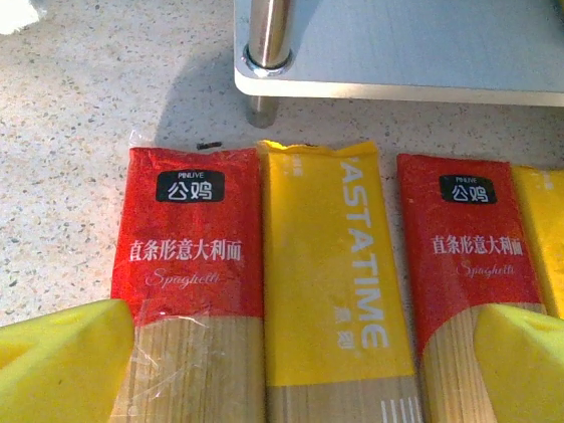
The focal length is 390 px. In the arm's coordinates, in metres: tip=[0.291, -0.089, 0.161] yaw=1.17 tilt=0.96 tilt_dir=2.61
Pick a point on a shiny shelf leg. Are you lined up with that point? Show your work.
Shiny shelf leg: at (272, 1)
Where the gripper would land if it went straight down: (257, 354)
Error right in the image: about -0.009 m (measured parallel to the ground, though from here the point appears right of the landing spot)
Error up in the image: about 0.156 m
Image right, in the arm's axes = (cos(yaw), sin(yaw)) = (cos(1.17), sin(1.17)) = (0.390, 0.921)
Image up, in the arm's axes = (-sin(yaw), cos(yaw)) = (-0.921, 0.390)
Move = error right * image right + error up * image up = -0.009 * (0.390, 0.921) + 0.156 * (-0.921, 0.390) = (-0.147, 0.053) m
New position = tip + move = (0.291, -0.089) + (-0.147, 0.053) = (0.144, -0.036) m
Distance to move = sqrt((-0.147)^2 + 0.053^2) = 0.156 m
Lined up (within 0.02 m)? 0.156 >= 0.02, so no
